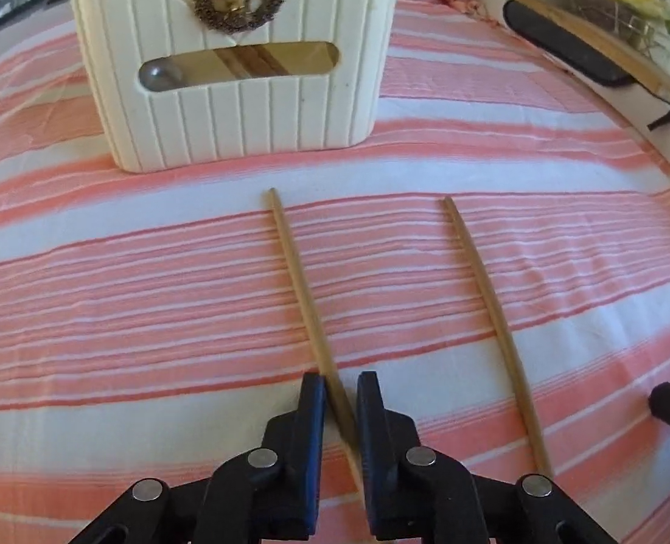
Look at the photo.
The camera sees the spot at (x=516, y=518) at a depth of 59 mm.
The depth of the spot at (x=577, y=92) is 316 mm.
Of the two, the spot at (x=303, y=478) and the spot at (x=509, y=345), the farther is the spot at (x=509, y=345).
